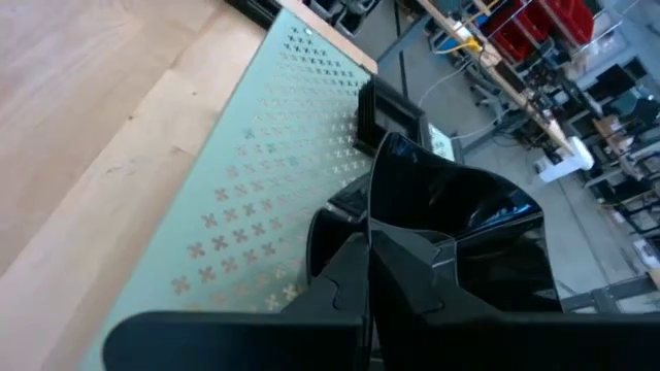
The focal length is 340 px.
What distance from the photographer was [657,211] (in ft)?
15.925

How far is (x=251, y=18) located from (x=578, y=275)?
12.511ft

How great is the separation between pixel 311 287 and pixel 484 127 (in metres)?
4.111

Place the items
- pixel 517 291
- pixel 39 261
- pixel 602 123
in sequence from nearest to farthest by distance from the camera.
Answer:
pixel 517 291, pixel 39 261, pixel 602 123

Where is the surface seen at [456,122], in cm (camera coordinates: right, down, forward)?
(124.5, -64.3, 328.4)

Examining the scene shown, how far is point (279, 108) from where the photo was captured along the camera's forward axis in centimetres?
22.2

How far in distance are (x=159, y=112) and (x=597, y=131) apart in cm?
594.9

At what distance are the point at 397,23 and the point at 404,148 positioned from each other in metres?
3.962

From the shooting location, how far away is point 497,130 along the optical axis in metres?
2.686

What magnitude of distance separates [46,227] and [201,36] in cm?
30.7

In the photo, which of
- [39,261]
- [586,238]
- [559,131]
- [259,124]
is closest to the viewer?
[259,124]

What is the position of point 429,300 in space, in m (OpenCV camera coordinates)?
(0.019, 0.021, 0.063)

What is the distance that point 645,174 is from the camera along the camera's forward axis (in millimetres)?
4650

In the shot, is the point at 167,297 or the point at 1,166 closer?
the point at 167,297

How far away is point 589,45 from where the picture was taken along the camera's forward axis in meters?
4.007

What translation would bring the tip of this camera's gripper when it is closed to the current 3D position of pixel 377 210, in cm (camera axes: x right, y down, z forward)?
(1.3, -0.7, 5.3)

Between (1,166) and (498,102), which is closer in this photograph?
(1,166)

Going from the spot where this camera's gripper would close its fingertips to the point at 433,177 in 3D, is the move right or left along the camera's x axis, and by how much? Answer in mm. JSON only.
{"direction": "right", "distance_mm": 40}

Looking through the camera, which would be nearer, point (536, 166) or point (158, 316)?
point (158, 316)

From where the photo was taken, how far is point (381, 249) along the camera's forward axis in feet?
0.295

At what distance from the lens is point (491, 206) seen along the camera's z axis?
0.537 ft

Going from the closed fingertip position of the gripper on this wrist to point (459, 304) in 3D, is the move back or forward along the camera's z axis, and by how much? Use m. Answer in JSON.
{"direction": "back", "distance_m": 0.048}

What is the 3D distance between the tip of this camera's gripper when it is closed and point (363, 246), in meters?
0.017

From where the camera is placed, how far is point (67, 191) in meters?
0.256

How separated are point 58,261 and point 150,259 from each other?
6.29 inches

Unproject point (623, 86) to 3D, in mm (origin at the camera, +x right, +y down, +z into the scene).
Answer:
(3604, -1244, 4058)

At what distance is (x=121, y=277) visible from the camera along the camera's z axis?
0.249m
